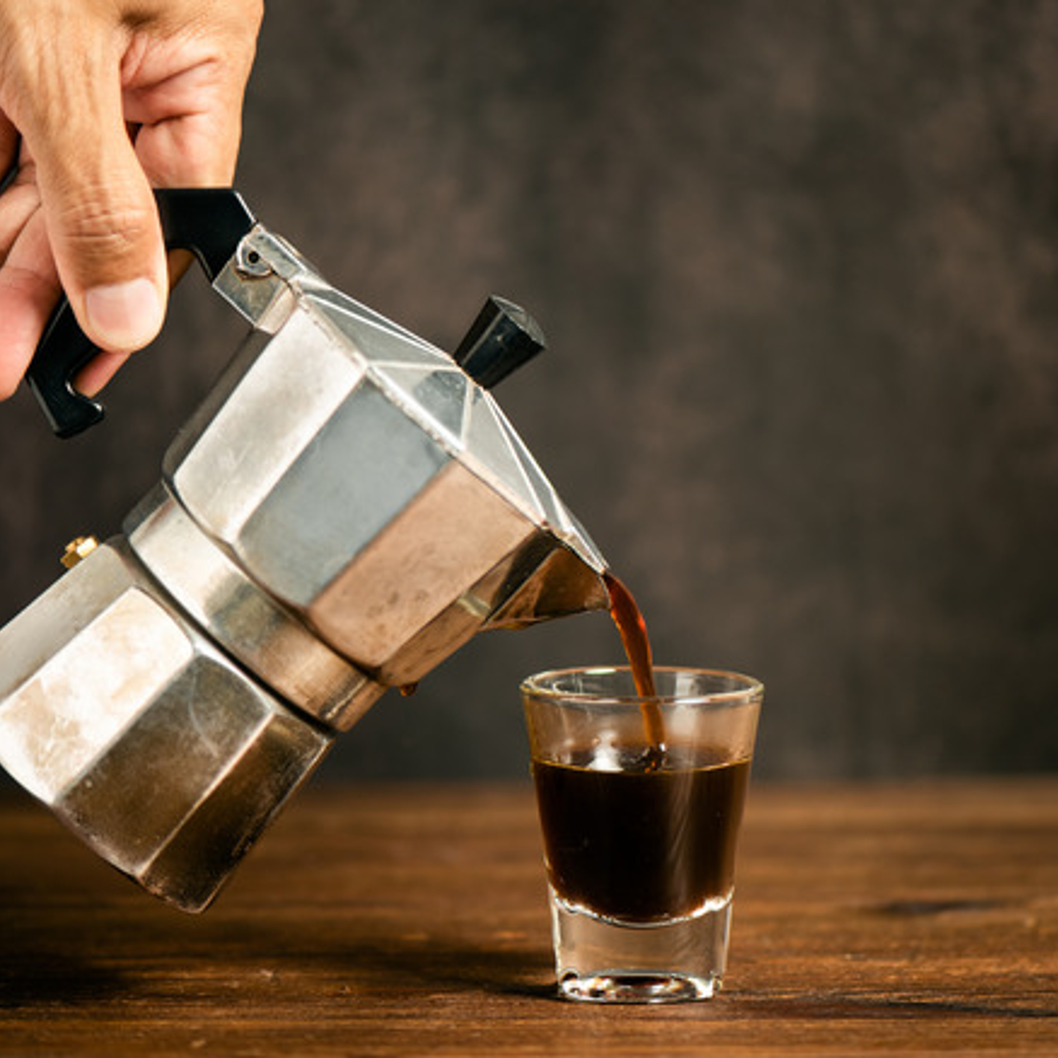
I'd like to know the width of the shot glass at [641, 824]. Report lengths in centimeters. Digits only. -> 4.3
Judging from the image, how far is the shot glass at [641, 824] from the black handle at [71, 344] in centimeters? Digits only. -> 16.7
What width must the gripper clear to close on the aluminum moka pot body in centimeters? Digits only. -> 10.0
